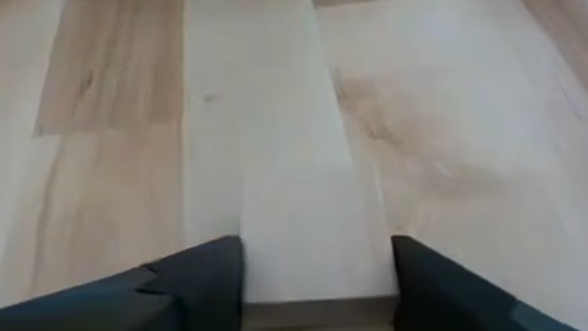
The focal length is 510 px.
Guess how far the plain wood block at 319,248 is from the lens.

approximately 0.101 metres

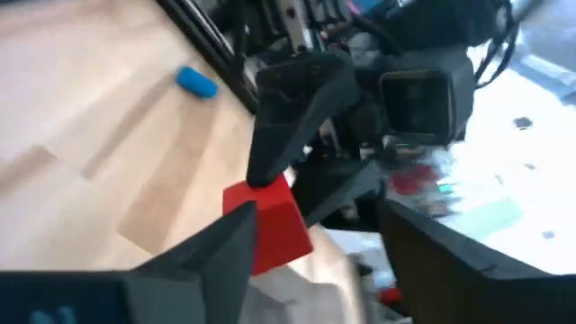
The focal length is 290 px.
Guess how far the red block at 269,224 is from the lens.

approximately 0.111 metres

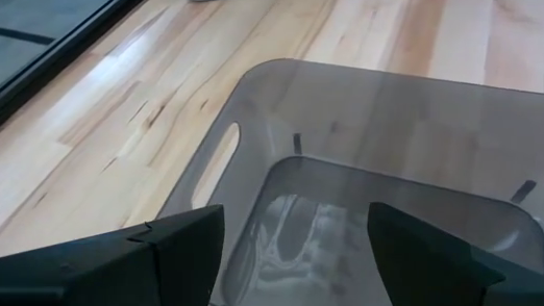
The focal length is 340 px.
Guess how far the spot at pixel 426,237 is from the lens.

approximately 0.078 metres

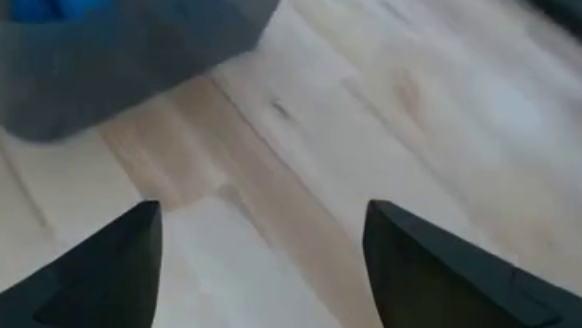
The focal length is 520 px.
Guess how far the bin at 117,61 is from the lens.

approximately 0.239 metres

